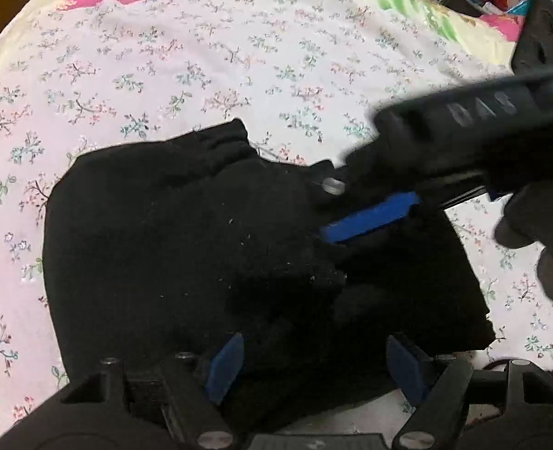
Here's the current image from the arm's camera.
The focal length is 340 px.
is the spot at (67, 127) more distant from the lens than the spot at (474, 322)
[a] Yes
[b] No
a
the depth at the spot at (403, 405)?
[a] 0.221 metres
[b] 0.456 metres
a
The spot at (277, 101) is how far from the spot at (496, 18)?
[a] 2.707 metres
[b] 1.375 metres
b
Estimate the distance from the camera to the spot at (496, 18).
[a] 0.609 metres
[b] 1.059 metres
b
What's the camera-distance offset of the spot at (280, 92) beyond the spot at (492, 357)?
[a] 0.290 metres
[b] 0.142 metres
b
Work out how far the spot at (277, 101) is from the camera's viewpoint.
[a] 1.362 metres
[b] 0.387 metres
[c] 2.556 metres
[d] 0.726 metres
b
